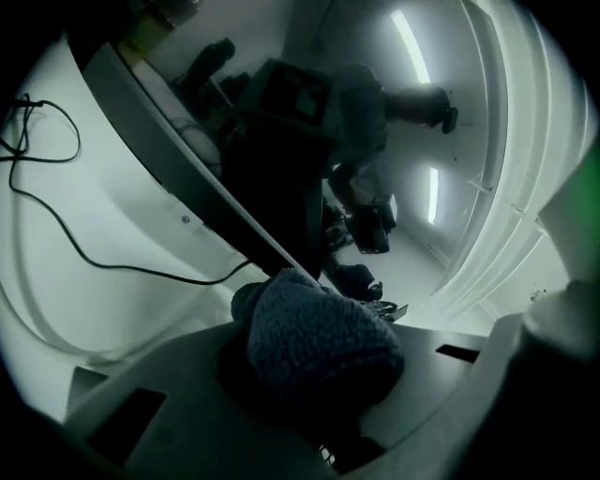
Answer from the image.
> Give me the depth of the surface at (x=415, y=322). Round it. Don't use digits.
seven feet
